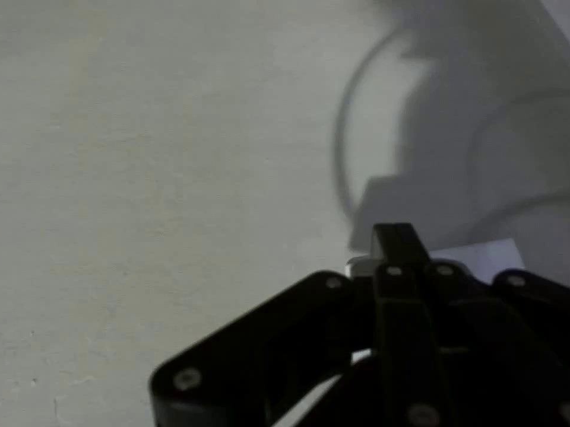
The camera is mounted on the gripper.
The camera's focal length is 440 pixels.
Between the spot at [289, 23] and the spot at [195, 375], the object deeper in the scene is the spot at [289, 23].
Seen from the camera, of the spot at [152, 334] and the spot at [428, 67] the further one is the spot at [428, 67].
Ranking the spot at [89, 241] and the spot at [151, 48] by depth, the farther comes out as the spot at [151, 48].
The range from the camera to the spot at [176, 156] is 30.0 cm.
